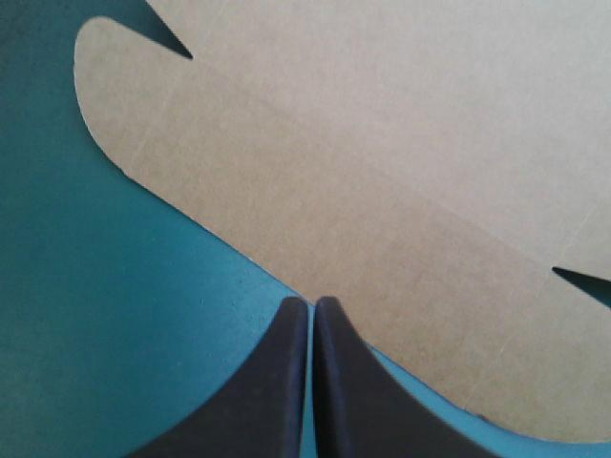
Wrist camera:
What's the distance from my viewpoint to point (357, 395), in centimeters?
About 8cm from the camera.

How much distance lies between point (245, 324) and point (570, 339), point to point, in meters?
It comes to 0.20m.

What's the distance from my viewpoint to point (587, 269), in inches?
Maybe 12in.

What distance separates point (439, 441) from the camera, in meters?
Around 0.06m.

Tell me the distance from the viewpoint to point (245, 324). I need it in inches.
It's about 12in away.

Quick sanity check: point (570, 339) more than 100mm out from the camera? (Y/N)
Y

